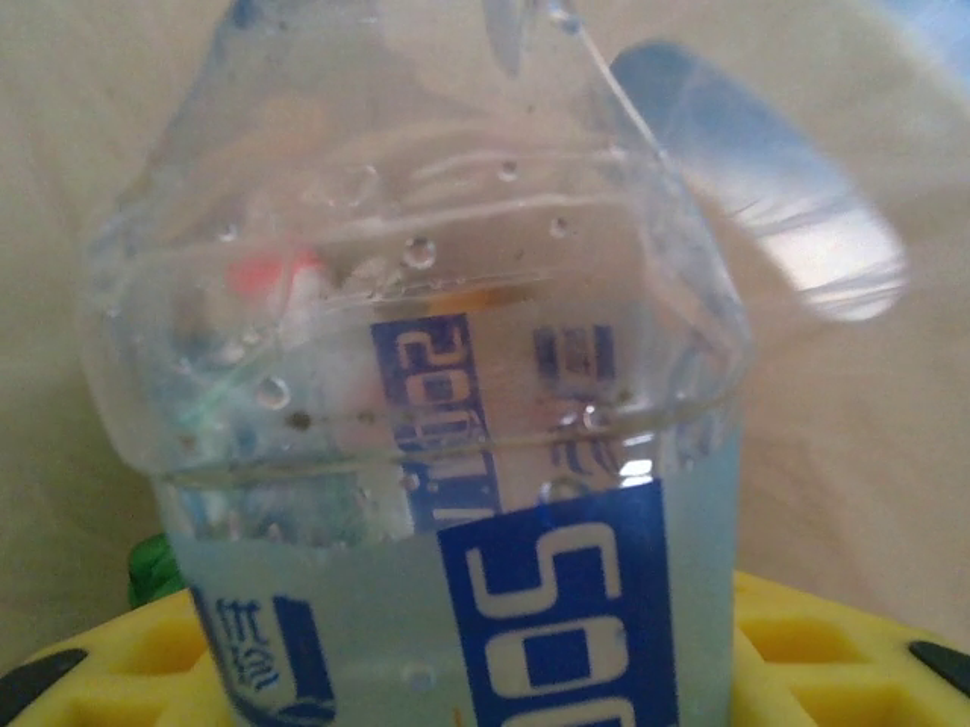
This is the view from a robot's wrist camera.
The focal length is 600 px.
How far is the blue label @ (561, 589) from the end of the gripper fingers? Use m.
0.048
